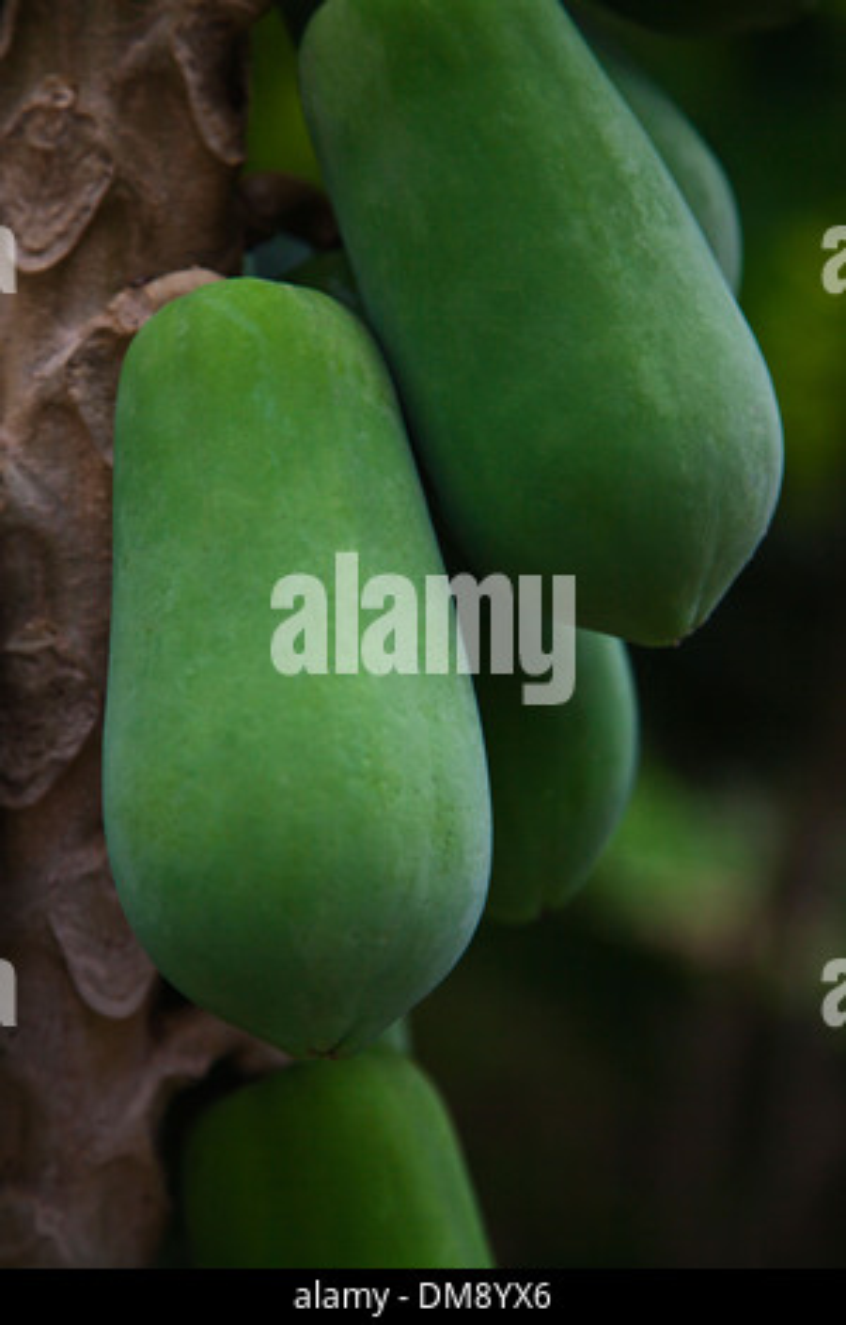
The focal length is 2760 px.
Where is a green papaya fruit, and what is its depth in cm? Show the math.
Pixel: (241, 748)
Opposite edges: (229, 280), (325, 1052)
Apparent span = √((325 - 229)² + (1052 - 280)²) = 778 px
Physical span ≈ 24.5 cm
Distance = focal length × physical span / apparent span = 2760 × 24.5 / 778 = 86.9 cm
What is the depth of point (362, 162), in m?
0.951
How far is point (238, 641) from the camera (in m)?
0.862
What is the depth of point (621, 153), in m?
0.932
